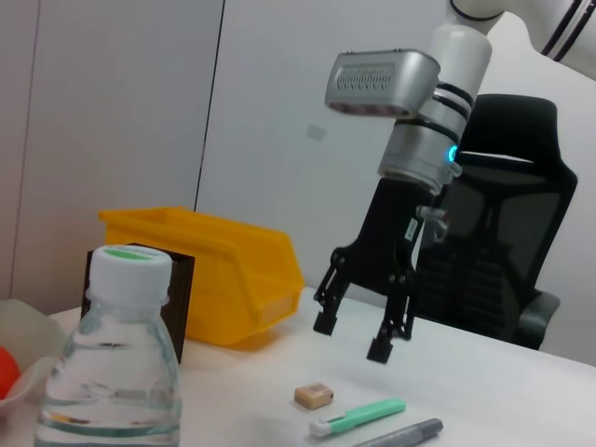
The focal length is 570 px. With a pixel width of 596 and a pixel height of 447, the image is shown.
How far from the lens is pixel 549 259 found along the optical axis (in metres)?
1.735

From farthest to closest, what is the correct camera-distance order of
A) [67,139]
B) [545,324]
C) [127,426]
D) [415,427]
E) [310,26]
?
1. [545,324]
2. [310,26]
3. [67,139]
4. [415,427]
5. [127,426]

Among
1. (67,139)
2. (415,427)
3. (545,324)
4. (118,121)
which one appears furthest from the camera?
(545,324)

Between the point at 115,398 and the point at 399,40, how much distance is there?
79.5 cm

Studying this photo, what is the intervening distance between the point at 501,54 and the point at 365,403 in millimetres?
1547

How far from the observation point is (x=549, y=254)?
5.669 feet

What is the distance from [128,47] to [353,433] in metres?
0.555

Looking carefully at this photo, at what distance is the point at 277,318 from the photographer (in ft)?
2.126

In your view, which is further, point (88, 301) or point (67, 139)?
point (67, 139)

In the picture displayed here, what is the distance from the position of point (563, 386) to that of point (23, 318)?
0.593m

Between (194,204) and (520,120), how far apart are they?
115.2 cm

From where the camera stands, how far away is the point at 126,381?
0.221 m

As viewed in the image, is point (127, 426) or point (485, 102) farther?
point (485, 102)

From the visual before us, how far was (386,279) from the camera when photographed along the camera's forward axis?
0.500 metres

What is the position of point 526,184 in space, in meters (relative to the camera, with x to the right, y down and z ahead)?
(0.708, -0.123, 1.725)

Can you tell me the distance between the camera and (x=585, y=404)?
636 millimetres

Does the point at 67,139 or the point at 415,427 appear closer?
the point at 415,427

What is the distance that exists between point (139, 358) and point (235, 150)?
777 mm

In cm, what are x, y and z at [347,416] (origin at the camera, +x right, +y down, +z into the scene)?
(4.8, 16.3, 48.4)

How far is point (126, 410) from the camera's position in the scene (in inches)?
8.63

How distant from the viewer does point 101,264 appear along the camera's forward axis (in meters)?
0.218

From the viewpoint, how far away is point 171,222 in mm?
761

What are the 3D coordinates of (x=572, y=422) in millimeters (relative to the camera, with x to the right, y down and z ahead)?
(284, 200, 580)
